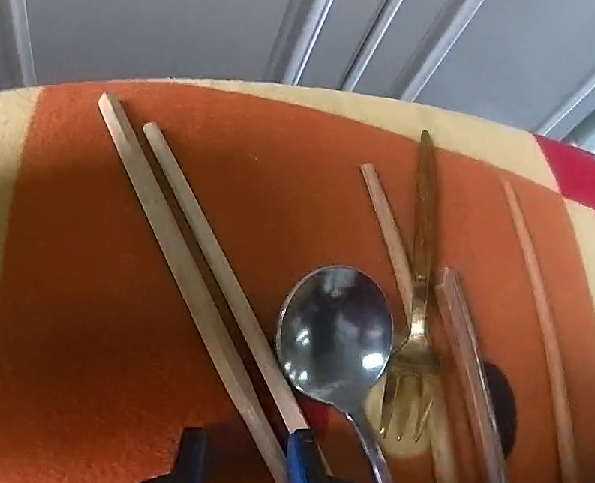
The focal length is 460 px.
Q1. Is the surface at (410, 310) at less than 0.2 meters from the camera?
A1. yes

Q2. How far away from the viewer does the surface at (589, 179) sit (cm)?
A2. Estimated at 26.1 centimeters.

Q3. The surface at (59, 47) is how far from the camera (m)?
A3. Estimated at 0.382 meters.

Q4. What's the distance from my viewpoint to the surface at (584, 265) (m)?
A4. That's 0.215 meters.

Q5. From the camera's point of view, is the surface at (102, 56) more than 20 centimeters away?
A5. yes

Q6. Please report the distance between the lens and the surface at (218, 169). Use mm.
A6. Roughly 165 millimeters from the viewpoint.

